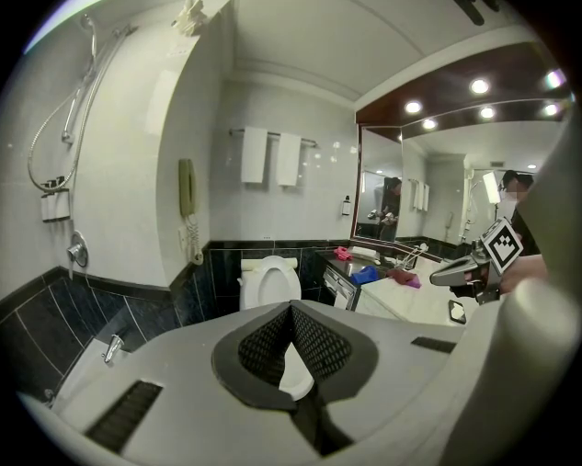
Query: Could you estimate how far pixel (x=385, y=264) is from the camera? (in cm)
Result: 91.1
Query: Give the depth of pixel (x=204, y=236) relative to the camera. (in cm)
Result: 77.5
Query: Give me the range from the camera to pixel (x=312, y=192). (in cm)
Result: 103.1
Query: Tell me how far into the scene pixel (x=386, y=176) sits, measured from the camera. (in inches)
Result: 40.6
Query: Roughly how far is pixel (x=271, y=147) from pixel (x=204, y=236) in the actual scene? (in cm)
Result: 74.2
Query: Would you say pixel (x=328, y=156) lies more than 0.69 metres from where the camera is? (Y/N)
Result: Y.
